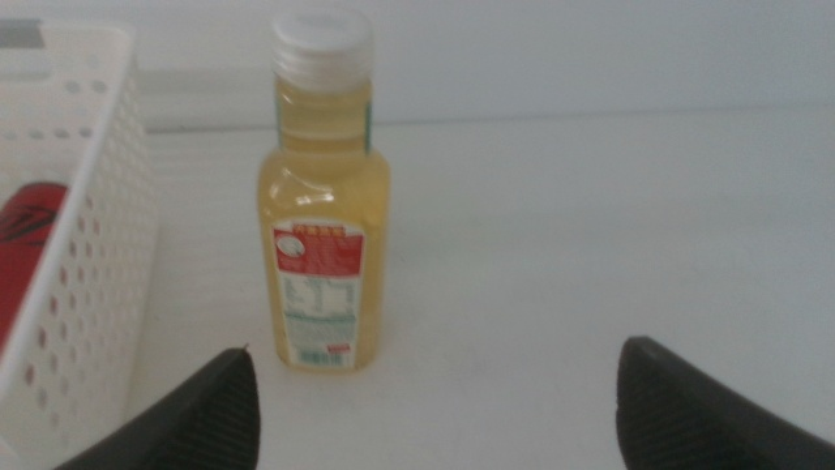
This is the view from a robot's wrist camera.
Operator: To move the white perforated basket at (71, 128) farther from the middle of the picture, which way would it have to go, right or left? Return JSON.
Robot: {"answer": "left"}
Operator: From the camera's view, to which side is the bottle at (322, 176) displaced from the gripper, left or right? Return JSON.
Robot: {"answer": "left"}
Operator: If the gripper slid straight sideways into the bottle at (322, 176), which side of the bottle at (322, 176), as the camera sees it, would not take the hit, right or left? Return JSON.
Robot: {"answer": "left"}
